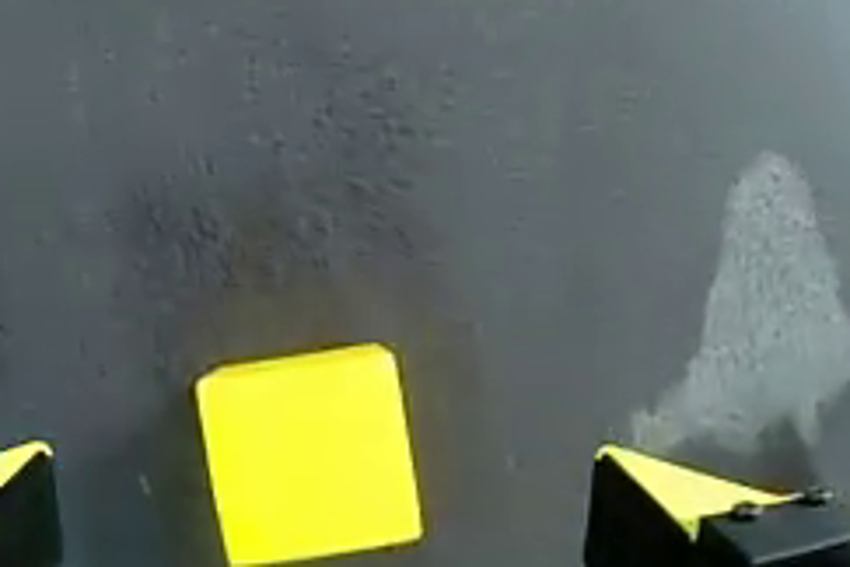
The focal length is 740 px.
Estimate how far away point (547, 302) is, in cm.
13.8
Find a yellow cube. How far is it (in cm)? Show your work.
Location: (306, 435)
Opposite edges: (211, 471), (408, 440)
Span in pixels = √((408 − 211)² + (471 − 440)²) = 199 px
Actual span ≈ 3.0 cm
Distance from the camera = focal length × actual span ÷ span in pixels = 740 × 3.0 ÷ 199 = 11.2 cm
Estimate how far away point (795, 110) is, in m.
0.15
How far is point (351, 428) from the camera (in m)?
0.11
